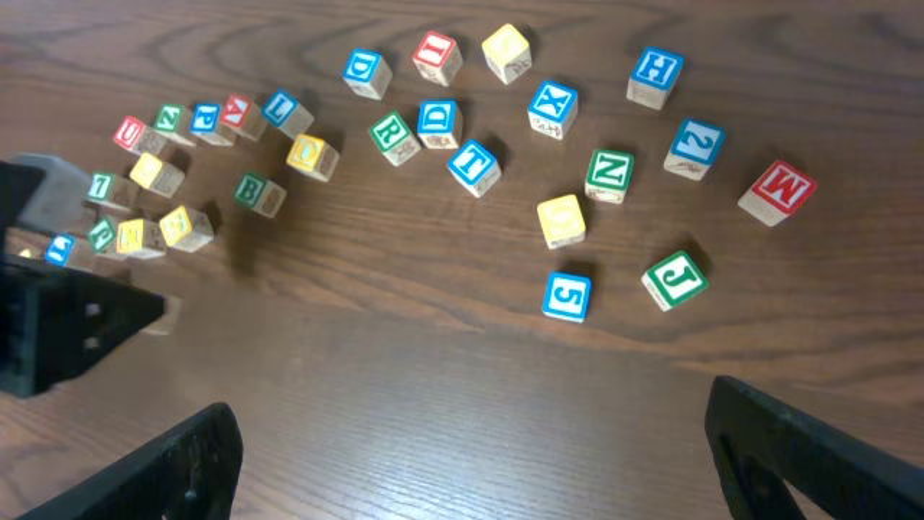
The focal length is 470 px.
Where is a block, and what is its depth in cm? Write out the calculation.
Position in the image: (781, 189)
Opposite edges: (759, 177), (794, 210)
Span in pixels = √((794 − 759)² + (210 − 177)²) = 48 px
Physical span ≈ 3.1 cm
Depth = focal length × physical span ÷ span in pixels = 470 × 3.1 ÷ 48 = 30.4 cm
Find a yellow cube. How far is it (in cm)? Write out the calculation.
Position in the image: (559, 210)
Opposite edges: (555, 200), (568, 244)
Span in pixels = √((568 − 555)² + (244 − 200)²) = 46 px
Physical span ≈ 3.5 cm
Depth = focal length × physical span ÷ span in pixels = 470 × 3.5 ÷ 46 = 35.8 cm
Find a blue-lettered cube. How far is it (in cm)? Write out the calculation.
Position in the image: (566, 302)
Opposite edges: (563, 318), (571, 275)
Span in pixels = √((571 − 563)² + (318 − 275)²) = 44 px
Physical span ≈ 3.1 cm
Depth = focal length × physical span ÷ span in pixels = 470 × 3.1 ÷ 44 = 33.1 cm
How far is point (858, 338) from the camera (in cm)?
31.6
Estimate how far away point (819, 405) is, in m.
0.31
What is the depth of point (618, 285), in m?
0.36
